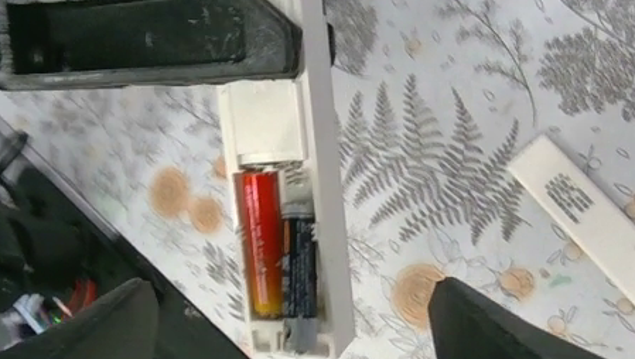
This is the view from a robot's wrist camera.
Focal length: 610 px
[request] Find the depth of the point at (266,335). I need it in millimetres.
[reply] about 183 mm
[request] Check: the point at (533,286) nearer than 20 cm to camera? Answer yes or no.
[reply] no
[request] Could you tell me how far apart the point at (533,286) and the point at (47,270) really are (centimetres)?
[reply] about 34.7 cm
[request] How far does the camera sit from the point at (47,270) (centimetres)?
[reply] about 45.7 cm
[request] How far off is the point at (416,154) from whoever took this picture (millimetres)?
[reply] about 392 mm
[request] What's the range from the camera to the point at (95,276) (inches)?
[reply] about 19.4 in
